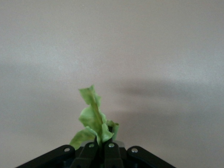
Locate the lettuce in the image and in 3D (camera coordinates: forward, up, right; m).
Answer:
[94,121], at (0.133, -0.035, -0.017)

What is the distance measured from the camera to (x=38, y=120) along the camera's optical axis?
0.965 feet

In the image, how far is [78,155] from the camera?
0.107 meters

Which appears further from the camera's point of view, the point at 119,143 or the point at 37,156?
the point at 37,156

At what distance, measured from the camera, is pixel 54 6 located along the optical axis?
277mm

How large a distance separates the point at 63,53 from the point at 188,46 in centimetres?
25.2

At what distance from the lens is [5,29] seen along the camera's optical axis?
0.280 m

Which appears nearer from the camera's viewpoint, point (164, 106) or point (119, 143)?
point (119, 143)

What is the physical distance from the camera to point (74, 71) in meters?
0.286

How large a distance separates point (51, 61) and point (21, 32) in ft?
0.267

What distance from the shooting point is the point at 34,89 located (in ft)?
0.949

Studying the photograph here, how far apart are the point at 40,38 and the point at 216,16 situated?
0.355 m

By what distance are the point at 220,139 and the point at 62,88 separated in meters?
0.354

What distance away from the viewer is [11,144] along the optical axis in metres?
0.298

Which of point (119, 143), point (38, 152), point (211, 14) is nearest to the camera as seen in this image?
point (119, 143)

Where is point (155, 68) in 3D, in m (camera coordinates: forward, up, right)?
(0.285, 0.031, 0.090)

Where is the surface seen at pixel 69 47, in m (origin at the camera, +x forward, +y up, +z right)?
(0.282, 0.073, -0.085)

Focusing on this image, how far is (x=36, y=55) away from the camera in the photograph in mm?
284
